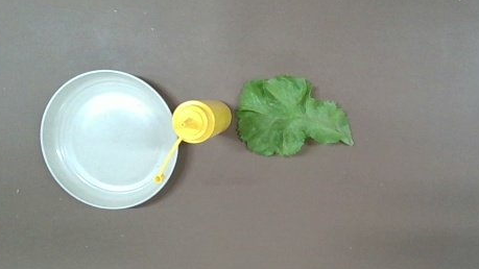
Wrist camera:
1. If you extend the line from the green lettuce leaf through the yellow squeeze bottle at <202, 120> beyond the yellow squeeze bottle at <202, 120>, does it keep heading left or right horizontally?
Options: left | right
left
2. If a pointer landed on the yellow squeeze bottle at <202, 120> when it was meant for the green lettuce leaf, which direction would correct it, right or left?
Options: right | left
right
